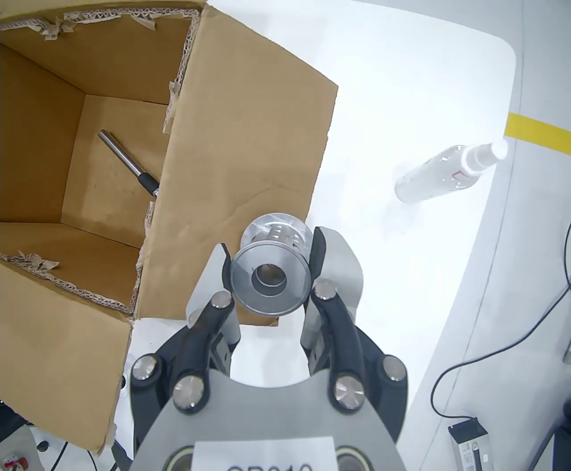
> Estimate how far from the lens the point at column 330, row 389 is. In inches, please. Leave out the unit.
2.4
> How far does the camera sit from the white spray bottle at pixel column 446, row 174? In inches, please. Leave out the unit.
7.0
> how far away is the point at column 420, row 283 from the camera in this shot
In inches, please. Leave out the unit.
10.8
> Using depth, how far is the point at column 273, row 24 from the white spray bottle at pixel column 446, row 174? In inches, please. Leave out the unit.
12.4
